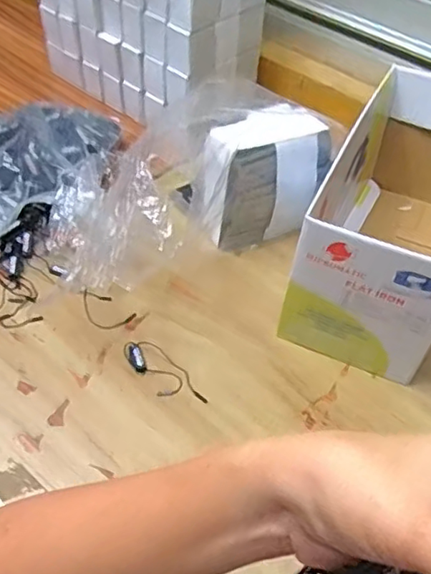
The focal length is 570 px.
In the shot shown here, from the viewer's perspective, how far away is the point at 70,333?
0.514 metres

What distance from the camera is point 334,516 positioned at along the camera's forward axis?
0.565 ft

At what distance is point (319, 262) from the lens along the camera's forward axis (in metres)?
0.457

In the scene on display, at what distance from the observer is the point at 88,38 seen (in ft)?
2.579

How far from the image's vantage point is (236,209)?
0.580 metres

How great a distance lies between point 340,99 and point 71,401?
52.0 cm

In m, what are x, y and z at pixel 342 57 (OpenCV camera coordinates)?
(0.151, -0.265, 0.754)

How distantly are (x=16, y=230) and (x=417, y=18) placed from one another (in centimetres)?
49.9

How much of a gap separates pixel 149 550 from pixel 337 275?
0.962 feet

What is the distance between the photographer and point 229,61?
0.730 m

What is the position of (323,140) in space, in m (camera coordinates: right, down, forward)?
(0.104, -0.135, 0.596)

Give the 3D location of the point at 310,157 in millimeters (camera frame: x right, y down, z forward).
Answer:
(91, -119, 595)

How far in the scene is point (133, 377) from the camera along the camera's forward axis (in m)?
0.484

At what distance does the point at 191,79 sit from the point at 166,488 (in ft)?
1.833

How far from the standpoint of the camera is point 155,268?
567 millimetres

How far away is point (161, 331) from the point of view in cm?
52.6
